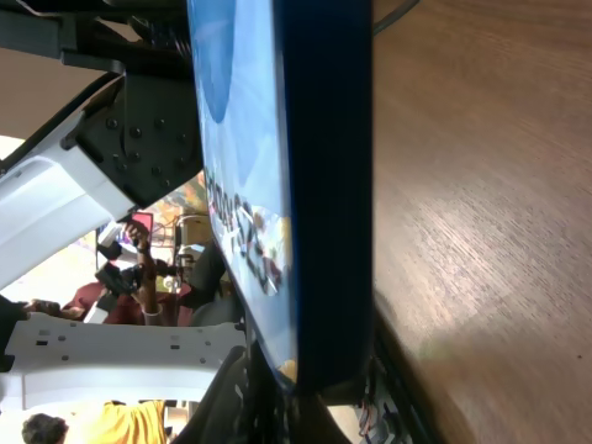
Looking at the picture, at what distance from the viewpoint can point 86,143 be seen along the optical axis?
0.700ft

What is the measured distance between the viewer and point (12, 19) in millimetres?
181

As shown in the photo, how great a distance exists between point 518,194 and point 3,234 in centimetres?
36.0

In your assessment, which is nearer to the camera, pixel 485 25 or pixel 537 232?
pixel 537 232

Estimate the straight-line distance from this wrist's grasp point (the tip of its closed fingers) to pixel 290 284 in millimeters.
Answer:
69

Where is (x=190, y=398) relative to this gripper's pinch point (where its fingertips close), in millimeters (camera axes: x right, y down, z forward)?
(-89, 124, 258)

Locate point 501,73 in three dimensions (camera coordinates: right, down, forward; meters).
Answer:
(0.171, -0.124, 0.343)

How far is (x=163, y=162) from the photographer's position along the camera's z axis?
0.23 metres

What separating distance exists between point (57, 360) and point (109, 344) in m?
0.04

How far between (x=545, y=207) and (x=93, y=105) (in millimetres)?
311

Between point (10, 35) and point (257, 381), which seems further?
point (10, 35)

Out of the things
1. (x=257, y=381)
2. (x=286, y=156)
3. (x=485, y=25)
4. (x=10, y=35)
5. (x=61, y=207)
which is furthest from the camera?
(x=485, y=25)

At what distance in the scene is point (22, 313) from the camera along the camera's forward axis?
0.32 metres

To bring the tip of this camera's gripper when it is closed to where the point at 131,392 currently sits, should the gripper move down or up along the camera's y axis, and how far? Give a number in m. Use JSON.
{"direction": "down", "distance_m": 0.110}

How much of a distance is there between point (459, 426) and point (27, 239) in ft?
1.19

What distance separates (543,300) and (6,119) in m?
0.87

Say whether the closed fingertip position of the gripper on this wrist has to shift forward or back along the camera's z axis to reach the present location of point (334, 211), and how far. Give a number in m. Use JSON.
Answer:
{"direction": "back", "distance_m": 0.063}

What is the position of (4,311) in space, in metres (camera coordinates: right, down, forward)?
(-0.238, 0.073, 0.310)

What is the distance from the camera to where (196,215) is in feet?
8.76

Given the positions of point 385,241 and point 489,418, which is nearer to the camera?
point 489,418

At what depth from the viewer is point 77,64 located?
0.648 feet

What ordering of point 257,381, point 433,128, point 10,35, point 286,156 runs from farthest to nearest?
1. point 433,128
2. point 10,35
3. point 257,381
4. point 286,156

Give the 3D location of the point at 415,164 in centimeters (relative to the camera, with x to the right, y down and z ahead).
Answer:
(12.7, -6.1, 43.6)

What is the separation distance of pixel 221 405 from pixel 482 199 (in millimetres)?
334

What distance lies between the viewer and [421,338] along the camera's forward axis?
40.2cm

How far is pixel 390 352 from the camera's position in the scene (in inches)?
17.55

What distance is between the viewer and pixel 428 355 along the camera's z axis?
391mm
